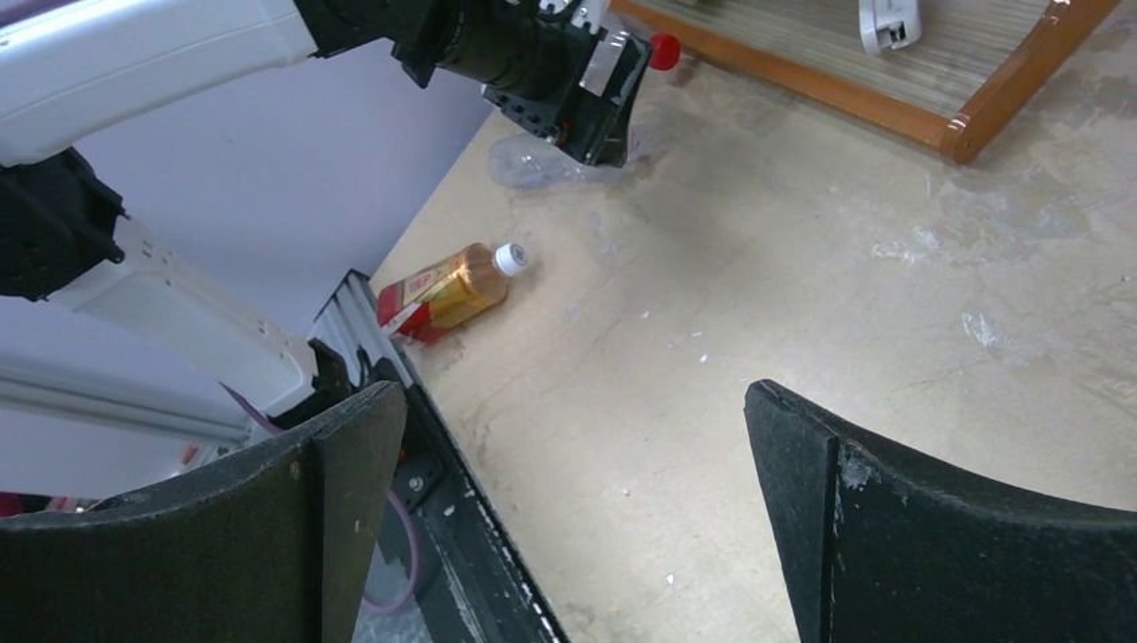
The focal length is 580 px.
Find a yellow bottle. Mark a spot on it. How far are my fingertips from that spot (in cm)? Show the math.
Where the fingertips would meet: at (573, 391), depth ≈ 15.0 cm
Yellow bottle: at (428, 302), depth ≈ 59.9 cm
Forward = object depth − fingertip depth = 59.9 − 15.0 = 44.9 cm
Right of the fingertips ≈ -15.4 cm
Down from the fingertips ≈ -4.4 cm
Straight-line distance = √(forward² + right² + down²) = √(44.9² + (-15.4)² + (-4.4)²) = 47.7 cm
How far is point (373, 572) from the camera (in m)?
0.590
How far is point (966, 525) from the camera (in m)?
0.065
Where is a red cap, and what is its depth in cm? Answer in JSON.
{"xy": [669, 56], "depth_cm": 54.9}
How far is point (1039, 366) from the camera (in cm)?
32.6
